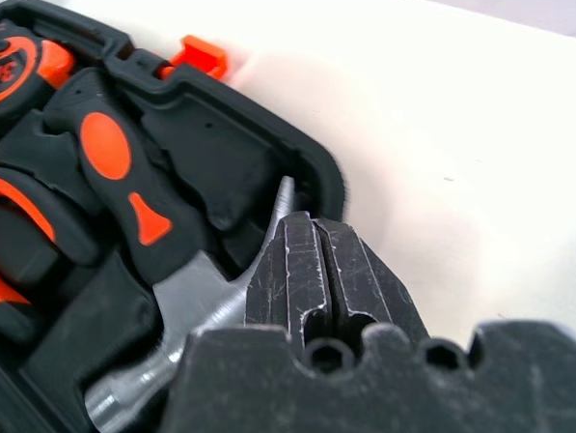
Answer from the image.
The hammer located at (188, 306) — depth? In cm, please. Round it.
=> The camera is 14 cm from the hammer located at (188, 306).
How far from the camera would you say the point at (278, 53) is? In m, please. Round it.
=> 0.20 m or so.
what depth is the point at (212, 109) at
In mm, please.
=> Looks like 165 mm.
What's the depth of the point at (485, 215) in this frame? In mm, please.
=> Around 149 mm.
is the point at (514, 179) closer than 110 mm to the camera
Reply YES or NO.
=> NO.
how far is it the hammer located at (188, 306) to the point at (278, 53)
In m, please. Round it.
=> Somewhere around 0.13 m.
